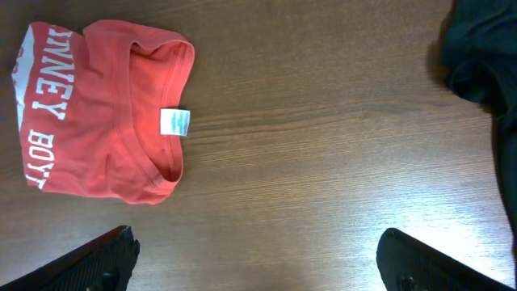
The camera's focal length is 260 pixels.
Prompt: How far in front of the end effector tip, along its axis, is the black garment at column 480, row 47? (Unit: centimeters)
Response: Approximately 24.6 cm

Prompt: What horizontal-and-vertical displacement aligns the gripper with the black garment? (Unit: centimeters)
Response: Right by 25.4 cm, then up by 4.9 cm

